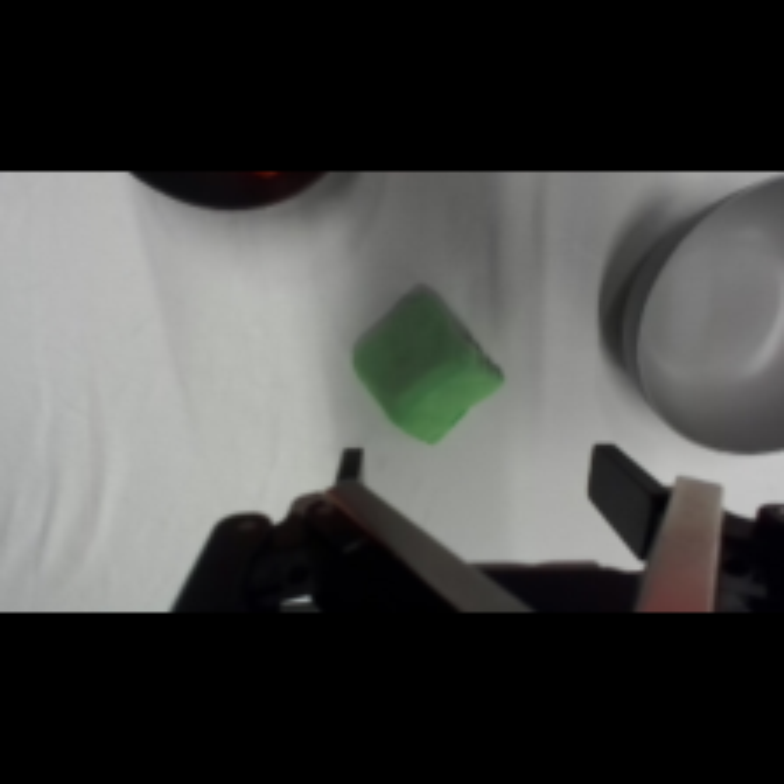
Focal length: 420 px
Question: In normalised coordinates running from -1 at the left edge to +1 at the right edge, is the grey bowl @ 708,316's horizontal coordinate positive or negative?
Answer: positive

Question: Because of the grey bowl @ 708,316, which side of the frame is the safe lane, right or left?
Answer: left

